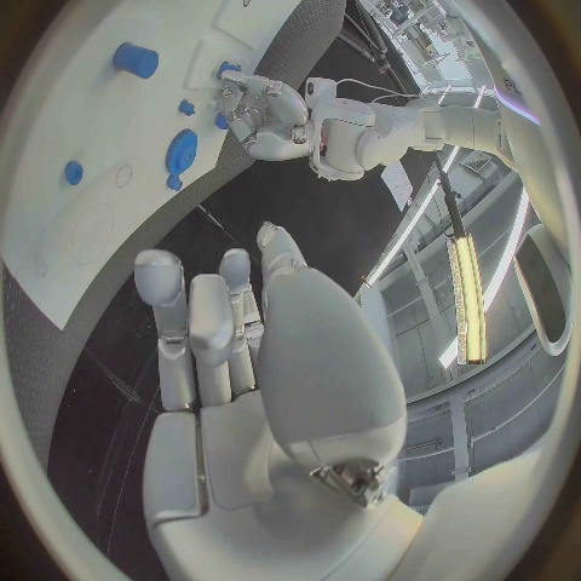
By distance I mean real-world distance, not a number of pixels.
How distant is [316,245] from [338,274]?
0.892ft

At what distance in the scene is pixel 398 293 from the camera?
2729 mm

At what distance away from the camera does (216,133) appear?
0.826 ft

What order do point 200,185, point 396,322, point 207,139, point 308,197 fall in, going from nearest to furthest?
point 207,139 → point 200,185 → point 308,197 → point 396,322

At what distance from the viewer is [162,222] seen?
0.27 metres

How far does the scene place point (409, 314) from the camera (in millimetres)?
2586

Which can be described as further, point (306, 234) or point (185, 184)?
point (306, 234)

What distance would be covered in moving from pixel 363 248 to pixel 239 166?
988 millimetres

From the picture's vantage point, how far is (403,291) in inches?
104.39

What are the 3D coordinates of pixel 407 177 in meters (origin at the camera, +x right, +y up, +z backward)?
(0.931, 0.687, -0.923)

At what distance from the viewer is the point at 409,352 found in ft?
7.90

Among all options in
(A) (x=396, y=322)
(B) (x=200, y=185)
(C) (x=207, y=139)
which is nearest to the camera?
(C) (x=207, y=139)

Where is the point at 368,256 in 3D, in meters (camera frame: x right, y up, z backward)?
(0.655, 0.213, -1.171)

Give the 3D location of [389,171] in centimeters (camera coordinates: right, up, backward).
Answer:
(72.0, 65.8, -88.1)

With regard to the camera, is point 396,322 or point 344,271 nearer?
point 344,271

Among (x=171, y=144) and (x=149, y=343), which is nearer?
(x=171, y=144)

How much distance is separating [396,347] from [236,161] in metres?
3.36

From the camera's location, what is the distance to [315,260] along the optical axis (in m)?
1.17

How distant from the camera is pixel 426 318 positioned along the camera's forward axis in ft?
7.51

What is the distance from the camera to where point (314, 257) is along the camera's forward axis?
115.3cm

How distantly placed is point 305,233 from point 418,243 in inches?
114.87

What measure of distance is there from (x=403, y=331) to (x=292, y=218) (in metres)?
2.95

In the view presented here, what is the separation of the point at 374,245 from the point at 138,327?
60.51 inches
